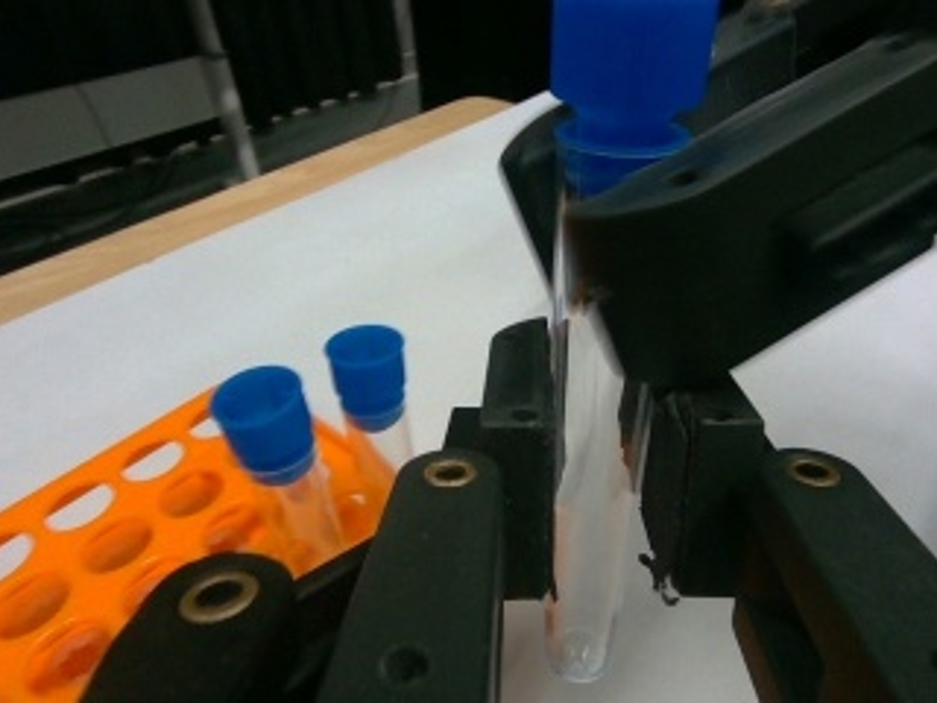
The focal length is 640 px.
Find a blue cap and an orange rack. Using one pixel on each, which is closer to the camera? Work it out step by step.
Blue cap: pixel (367, 347), depth ≈ 13.5 cm
Orange rack: pixel (30, 593), depth ≈ 16.6 cm
Compare the depths: 13.5 < 16.6
Closer to the camera: blue cap
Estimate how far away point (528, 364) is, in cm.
9.1
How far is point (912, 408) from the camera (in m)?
0.285
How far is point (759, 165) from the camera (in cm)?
5.5
